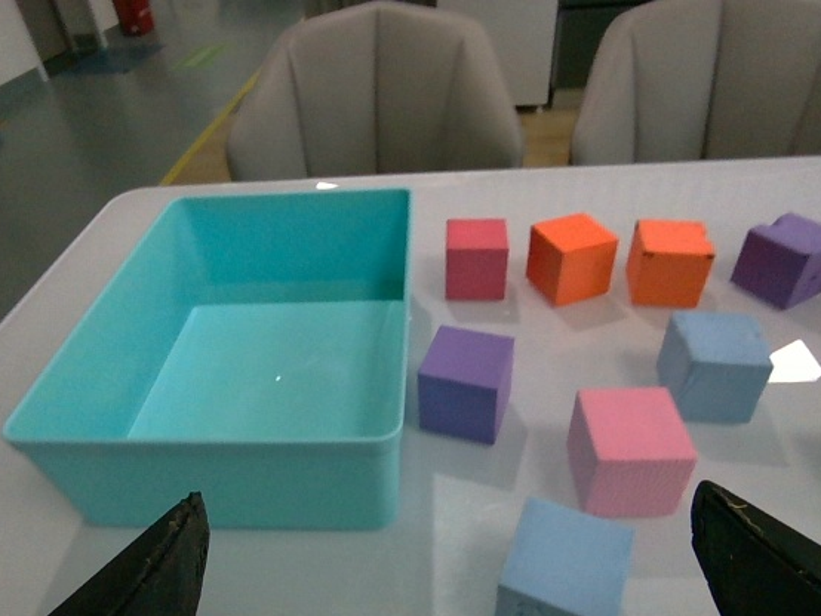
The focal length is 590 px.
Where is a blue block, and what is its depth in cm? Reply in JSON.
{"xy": [712, 366], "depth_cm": 40.9}
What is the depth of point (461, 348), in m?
0.434
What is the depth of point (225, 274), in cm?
62.5
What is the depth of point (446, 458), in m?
0.441
